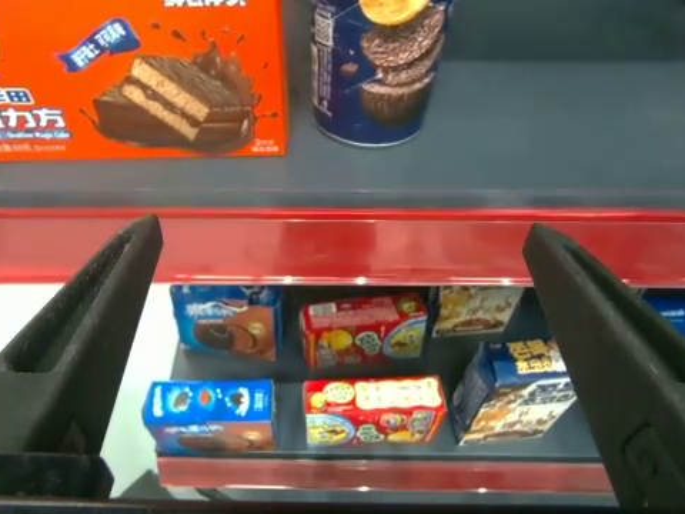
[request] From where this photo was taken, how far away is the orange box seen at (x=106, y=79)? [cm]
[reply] Close to 20.8cm.
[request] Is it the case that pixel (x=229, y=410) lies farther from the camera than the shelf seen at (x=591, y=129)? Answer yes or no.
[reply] Yes.
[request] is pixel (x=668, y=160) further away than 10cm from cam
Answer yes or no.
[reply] Yes.
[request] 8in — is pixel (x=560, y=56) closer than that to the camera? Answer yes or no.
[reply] No.
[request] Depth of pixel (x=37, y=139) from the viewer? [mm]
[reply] Close to 229mm.
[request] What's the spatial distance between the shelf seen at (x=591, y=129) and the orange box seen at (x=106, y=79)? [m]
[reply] They're about 0.259m apart.
